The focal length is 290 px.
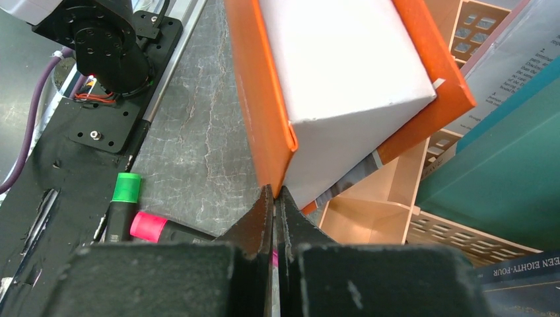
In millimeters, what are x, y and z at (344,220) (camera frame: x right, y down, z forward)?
(73, 67, 317)

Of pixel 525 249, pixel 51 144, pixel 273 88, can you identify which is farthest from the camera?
pixel 51 144

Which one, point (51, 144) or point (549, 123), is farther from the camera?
point (51, 144)

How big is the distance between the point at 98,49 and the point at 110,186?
0.150 meters

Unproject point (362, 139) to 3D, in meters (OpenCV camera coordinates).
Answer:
(0.026, -0.006, 0.089)

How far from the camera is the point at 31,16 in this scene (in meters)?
0.221

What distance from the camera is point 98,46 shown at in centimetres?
25.7

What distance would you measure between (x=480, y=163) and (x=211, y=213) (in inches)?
10.06

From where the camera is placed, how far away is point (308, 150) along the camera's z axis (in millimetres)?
88

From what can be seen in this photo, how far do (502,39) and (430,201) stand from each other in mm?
143

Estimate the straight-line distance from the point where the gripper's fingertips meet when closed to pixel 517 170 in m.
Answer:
0.166

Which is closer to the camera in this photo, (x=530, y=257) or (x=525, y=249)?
(x=530, y=257)

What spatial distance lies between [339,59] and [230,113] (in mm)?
296

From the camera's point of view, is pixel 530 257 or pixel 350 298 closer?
pixel 350 298

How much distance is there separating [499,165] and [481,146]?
1.7 centimetres

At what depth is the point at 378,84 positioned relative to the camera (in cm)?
7.0

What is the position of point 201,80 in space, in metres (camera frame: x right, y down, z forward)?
(-0.100, -0.102, 0.369)

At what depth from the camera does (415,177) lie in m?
0.251

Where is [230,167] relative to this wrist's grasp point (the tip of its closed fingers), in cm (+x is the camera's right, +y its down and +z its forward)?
(-5.5, -0.7, 18.7)

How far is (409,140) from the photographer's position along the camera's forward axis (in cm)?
8.8

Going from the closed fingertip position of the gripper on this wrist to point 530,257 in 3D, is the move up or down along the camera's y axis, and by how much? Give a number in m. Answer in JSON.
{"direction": "down", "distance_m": 0.047}

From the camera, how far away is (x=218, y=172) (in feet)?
1.096

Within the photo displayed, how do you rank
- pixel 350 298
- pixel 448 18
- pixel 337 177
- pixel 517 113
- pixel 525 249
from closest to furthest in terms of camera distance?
pixel 350 298 < pixel 337 177 < pixel 517 113 < pixel 525 249 < pixel 448 18

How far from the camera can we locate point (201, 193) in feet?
1.073

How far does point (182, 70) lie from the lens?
14.72 inches

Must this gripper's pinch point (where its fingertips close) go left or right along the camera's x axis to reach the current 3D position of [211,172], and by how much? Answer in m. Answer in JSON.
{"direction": "left", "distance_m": 0.077}

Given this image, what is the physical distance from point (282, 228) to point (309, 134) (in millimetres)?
34
